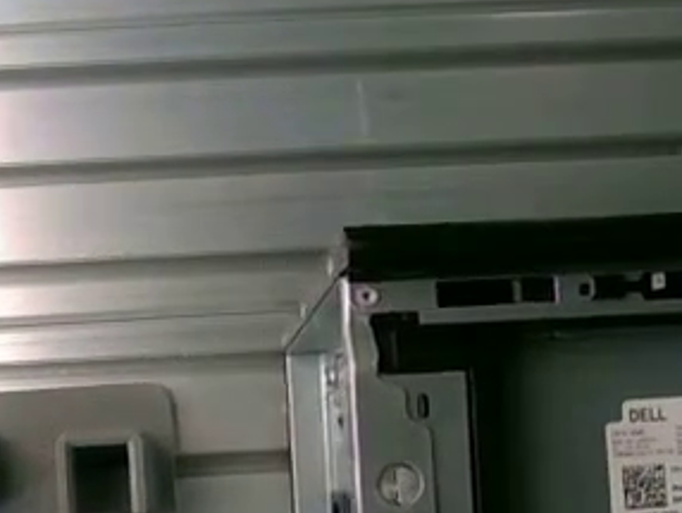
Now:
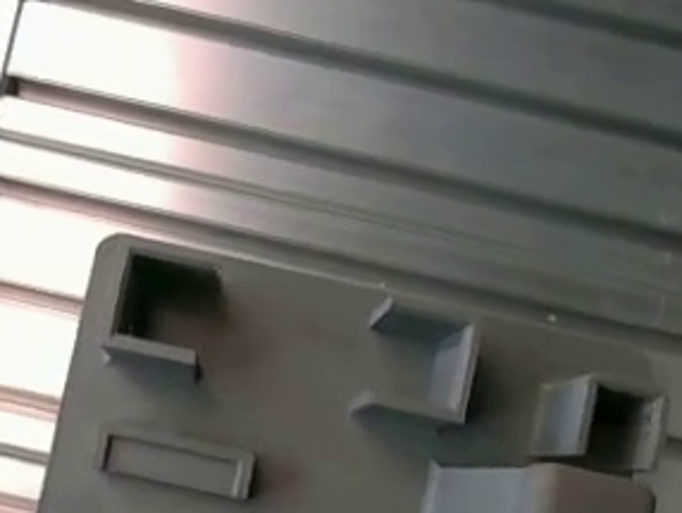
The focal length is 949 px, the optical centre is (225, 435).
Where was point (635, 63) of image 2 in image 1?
[81, 106]
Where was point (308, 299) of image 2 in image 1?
out of view
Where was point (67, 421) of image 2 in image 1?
out of view
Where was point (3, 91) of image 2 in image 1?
out of view
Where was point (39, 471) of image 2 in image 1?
out of view
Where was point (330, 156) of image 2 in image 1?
out of view
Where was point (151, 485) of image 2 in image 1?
out of view
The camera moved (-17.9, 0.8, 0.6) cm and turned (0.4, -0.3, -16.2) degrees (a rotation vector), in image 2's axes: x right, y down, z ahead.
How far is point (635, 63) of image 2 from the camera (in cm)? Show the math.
Same point in image 1: (81, 106)
Lens distortion: small
With the camera's turn undone = (81, 106) rotated by (-0.4, 0.3, 16.2) degrees = (183, 87)
Disparity in x = 183 - 635 = -452 px
Pixels from centre = 183 - 225 = -42 px
Depth = (focal length * move right - pixels from centre * move ahead) / disparity = (949 * (-17.9) - (-42) * 0.6) / (-452) = (-16987.1 - (-25.2)) / (-452) = -16961.9 / (-452) = 37.5 cm
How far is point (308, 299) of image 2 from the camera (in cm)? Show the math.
Same point in image 1: out of view, so can't triangulate
Depth by eye ≈ 35.9 cm
